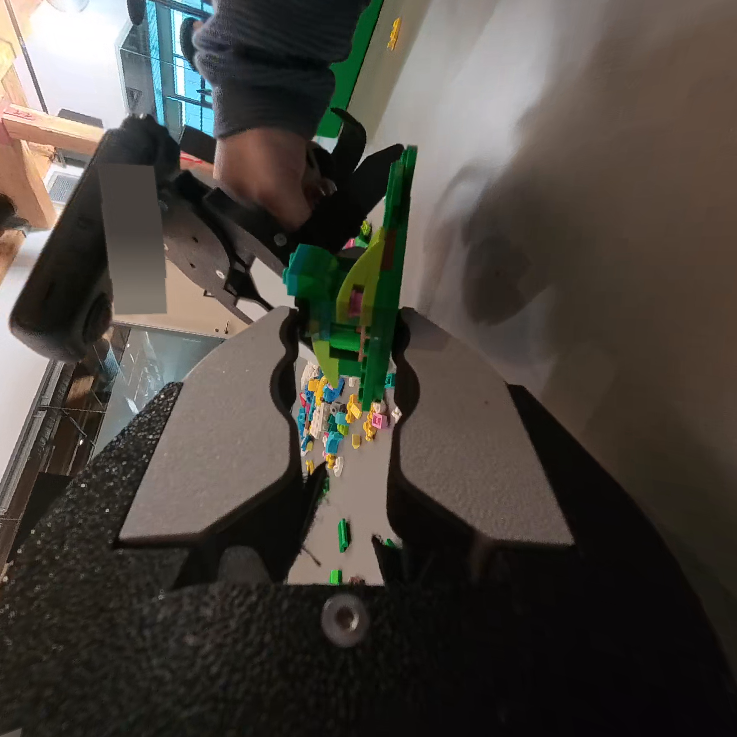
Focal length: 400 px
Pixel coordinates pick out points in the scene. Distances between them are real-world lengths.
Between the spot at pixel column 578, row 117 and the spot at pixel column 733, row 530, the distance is 121 millimeters.
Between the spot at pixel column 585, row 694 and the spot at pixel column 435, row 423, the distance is 45 millimeters.
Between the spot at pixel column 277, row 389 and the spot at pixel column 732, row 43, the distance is 128 millimeters.
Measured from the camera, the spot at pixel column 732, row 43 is 90 millimeters away.
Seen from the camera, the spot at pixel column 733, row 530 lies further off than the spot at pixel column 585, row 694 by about 34 millimeters.
